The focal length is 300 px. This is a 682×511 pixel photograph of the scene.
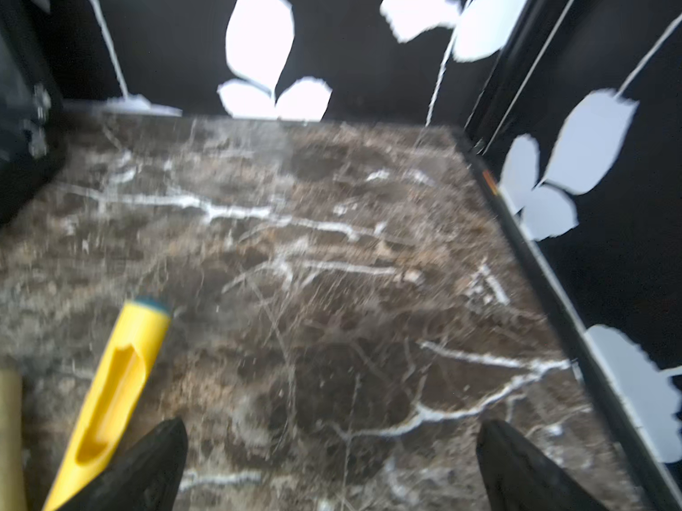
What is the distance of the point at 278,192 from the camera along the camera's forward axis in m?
0.30

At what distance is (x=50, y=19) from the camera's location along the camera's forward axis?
0.980ft

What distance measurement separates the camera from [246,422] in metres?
0.19

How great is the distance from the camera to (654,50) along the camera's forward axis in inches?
10.32

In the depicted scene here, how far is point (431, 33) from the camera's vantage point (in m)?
0.36

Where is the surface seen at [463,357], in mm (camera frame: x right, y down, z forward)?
(92, 72, 232)

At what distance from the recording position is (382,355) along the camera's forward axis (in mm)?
223

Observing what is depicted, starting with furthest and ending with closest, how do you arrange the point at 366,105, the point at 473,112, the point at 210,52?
the point at 473,112 > the point at 366,105 > the point at 210,52

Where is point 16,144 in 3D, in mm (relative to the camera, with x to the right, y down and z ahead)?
(-283, -91, 252)

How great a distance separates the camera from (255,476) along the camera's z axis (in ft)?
0.56

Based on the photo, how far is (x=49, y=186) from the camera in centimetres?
26.6

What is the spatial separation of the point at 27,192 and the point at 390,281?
0.32 meters

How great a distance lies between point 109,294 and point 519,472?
262 millimetres

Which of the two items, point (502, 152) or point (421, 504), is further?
point (502, 152)

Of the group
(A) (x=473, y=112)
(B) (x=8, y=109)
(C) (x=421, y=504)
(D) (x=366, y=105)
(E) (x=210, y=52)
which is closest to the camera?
(C) (x=421, y=504)

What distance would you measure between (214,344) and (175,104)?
31.9 centimetres

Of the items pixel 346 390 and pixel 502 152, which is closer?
pixel 346 390

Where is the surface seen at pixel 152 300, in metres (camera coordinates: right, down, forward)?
(-0.143, 0.032, 0.221)

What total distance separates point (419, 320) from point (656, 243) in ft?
0.68

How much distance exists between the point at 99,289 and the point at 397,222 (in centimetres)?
25.9

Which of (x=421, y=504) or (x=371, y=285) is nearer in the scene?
(x=421, y=504)

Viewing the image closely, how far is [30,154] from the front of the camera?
0.25m

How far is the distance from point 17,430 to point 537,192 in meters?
0.50
